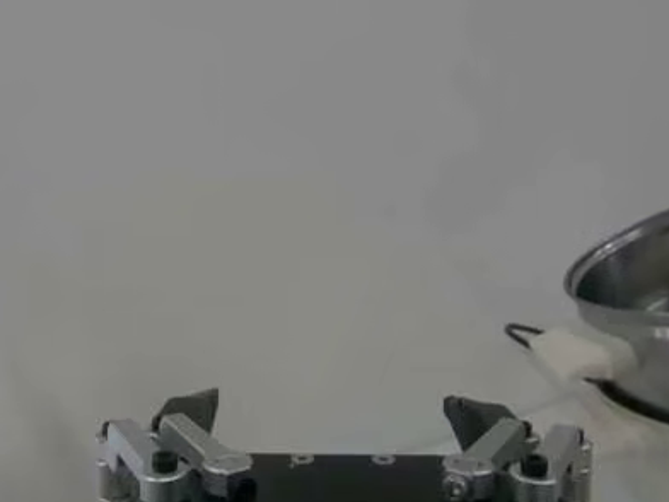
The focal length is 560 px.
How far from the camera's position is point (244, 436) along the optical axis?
0.713 meters

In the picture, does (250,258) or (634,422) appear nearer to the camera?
(634,422)

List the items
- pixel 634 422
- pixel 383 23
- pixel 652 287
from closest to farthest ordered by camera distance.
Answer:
pixel 634 422 < pixel 652 287 < pixel 383 23

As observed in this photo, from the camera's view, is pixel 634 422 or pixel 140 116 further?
pixel 140 116

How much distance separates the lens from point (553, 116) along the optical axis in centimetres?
66.9

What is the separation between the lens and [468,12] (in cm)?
66.5

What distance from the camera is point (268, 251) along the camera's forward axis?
690 millimetres

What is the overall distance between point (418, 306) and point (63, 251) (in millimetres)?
449

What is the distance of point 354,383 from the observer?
2.313 ft

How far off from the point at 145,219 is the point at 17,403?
30.3 cm

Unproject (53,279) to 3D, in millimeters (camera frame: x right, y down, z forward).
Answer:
(-357, 36, 693)

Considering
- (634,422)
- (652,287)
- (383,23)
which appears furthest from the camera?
(383,23)

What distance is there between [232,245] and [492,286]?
0.319m

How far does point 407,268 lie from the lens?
69.0cm

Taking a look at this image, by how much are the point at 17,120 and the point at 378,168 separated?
0.447 metres

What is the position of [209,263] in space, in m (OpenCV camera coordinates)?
(-0.156, 0.016, 0.691)

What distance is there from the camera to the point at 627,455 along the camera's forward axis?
36.4cm

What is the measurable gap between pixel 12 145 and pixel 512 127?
1.988 feet

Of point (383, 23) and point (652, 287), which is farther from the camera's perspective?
point (383, 23)

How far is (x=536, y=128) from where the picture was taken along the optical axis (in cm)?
67.1

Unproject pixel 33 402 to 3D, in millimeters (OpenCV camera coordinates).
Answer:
(-397, 198, 707)

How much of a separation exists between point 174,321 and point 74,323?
0.132 metres

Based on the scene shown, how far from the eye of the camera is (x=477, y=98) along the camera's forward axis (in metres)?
0.671
